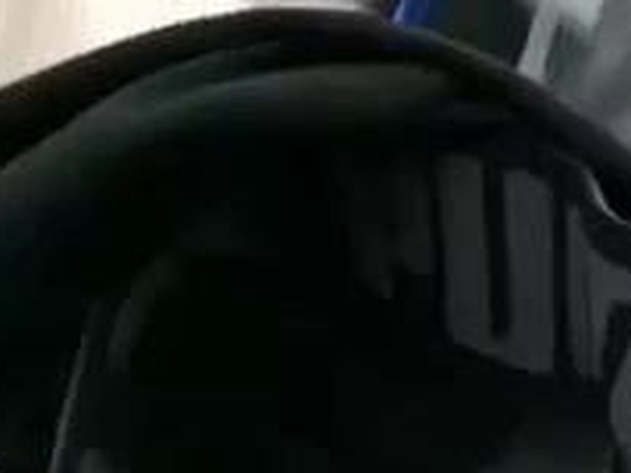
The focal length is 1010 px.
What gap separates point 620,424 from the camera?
0.297ft

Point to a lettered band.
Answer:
(526, 300)

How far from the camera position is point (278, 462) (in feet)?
0.434

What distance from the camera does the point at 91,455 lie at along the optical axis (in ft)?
0.433

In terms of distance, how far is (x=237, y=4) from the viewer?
0.933 feet

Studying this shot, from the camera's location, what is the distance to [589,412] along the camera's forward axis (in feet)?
0.291

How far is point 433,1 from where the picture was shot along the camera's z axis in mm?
2441

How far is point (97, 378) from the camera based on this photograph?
0.131 meters
